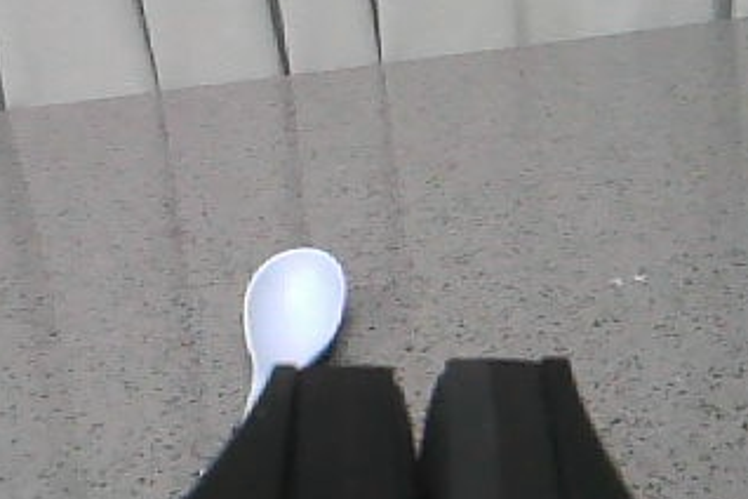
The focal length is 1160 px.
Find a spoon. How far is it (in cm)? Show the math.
Pixel: (295, 293)
Edge pixels: (245, 331), (336, 332)
Size in the image = sqrt((336 - 245)^2 + (332 - 331)^2) = 91 px
True size ≈ 3.2 cm
Distance from the camera = focal length * true size / size in the image = 1160 * 3.2 / 91 = 40.8 cm
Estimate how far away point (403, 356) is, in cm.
40.2
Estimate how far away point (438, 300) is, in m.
0.44
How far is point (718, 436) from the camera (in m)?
0.34
